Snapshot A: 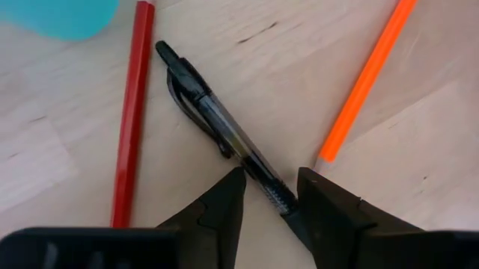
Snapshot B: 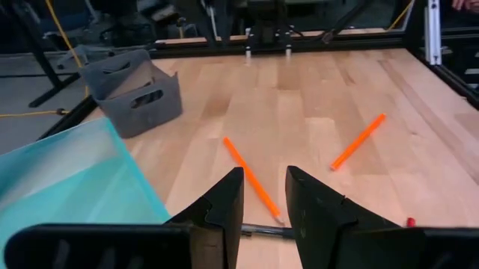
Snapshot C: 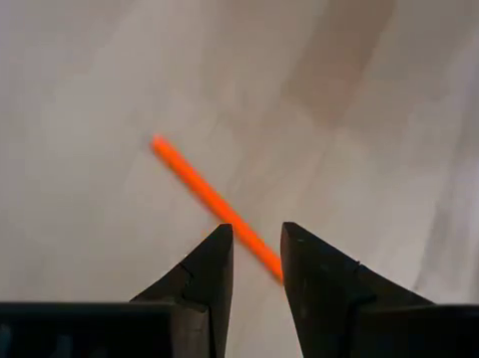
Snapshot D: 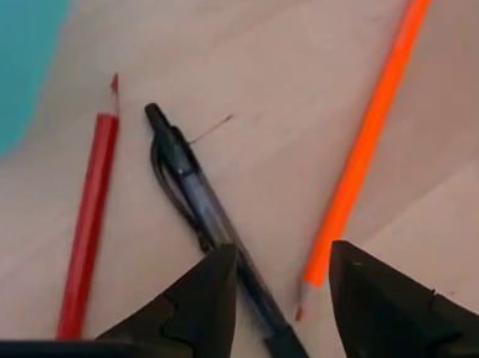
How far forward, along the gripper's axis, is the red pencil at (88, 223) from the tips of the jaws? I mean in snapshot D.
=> 2.4 cm in the pointing direction.
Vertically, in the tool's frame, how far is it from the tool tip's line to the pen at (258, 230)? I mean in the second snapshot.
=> 13.1 cm down relative to the gripper axis.
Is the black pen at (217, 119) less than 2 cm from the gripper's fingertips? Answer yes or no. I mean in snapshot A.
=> no
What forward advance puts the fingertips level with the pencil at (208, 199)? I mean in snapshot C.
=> 6.5 cm along the approach axis.
